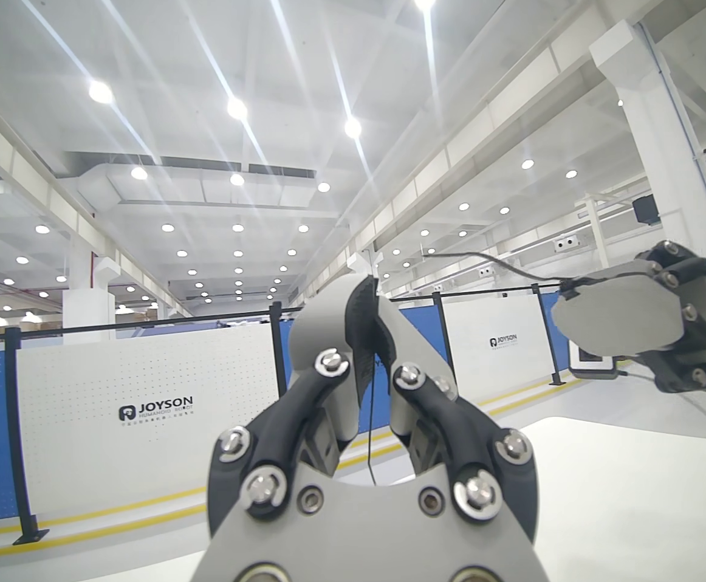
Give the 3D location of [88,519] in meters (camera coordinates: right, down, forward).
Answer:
(-1.508, 1.292, 1.533)

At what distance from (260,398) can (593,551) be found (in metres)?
1.92

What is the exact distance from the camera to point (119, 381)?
67.32 inches

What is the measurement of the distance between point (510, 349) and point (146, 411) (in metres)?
3.04

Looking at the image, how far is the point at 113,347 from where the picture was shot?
174.2 centimetres

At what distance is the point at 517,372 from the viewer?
2.81 meters

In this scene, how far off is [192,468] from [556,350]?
11.373 feet

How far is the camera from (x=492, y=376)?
106.26 inches

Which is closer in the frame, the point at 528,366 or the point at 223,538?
the point at 223,538

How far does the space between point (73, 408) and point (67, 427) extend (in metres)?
0.11

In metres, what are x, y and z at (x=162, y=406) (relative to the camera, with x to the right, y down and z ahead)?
(-1.152, 0.698, 1.746)

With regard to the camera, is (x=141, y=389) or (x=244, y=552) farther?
(x=141, y=389)

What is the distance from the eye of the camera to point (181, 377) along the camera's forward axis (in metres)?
1.80

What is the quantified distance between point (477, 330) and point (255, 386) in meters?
2.01

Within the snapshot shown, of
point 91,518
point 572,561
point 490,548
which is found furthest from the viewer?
point 91,518

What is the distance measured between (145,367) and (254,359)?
63.1 centimetres

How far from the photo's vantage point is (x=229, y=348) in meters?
1.91

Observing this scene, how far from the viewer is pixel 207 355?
73.41 inches

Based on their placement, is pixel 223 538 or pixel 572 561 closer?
pixel 223 538

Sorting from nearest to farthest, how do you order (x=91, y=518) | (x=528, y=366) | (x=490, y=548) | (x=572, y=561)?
(x=490, y=548), (x=572, y=561), (x=91, y=518), (x=528, y=366)

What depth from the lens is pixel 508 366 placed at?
2788 millimetres

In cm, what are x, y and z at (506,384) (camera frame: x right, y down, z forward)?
(150.1, 91.5, 274.8)

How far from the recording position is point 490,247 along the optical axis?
6824 mm
